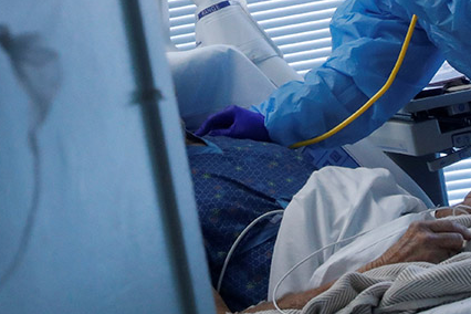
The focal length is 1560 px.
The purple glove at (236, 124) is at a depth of 3.1 m.
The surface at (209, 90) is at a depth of 3.2 m.
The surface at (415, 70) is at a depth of 3.1 m.
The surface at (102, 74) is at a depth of 1.7 m.
